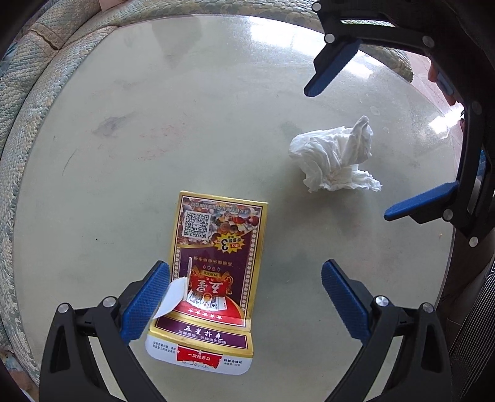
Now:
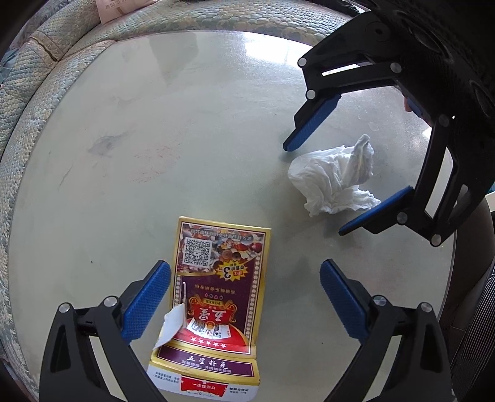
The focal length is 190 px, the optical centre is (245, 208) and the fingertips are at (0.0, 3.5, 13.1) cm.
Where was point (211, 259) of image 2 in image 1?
[209, 231]
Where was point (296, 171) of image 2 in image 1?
[296, 148]
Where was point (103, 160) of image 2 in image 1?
[108, 141]
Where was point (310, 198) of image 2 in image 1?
[309, 174]
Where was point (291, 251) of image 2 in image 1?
[289, 226]
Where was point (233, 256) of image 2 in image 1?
[230, 229]
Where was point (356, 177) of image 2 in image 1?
[355, 156]
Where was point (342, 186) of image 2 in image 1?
[341, 164]
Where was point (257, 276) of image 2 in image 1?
[253, 248]
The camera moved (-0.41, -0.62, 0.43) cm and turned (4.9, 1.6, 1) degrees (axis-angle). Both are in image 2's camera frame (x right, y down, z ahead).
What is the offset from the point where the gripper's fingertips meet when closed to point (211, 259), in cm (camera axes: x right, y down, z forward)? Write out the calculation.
In image 1: (209, 231)
Lens distortion: too large to triangulate
Estimated depth ≈ 11.1 cm
Right of the camera ≈ -2.1 cm
Down from the camera ≈ 3.1 cm
From the fingertips = (right, down, depth) - fingertips = (-2.1, 3.1, 11.1) - (0.0, 3.5, 13.1) = (-2.1, -0.4, -2.0) cm
Between the fingers? maybe
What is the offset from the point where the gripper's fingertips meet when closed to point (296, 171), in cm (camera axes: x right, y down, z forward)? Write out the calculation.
In image 1: (296, 148)
Lens distortion: small
Corrected for the turn = (296, 148) rotated by (-4.9, -1.6, -1) degrees = (288, 165)
Shift in x = 288 - 296 = -8 px, too small to triangulate
Estimated depth ≈ 11.6 cm
Right of the camera ≈ 3.3 cm
Down from the camera ≈ -2.3 cm
From the fingertips = (right, down, depth) - fingertips = (3.3, -2.3, 11.6) - (0.0, 3.5, 13.1) = (3.3, -5.8, -1.5) cm
Between the fingers? no
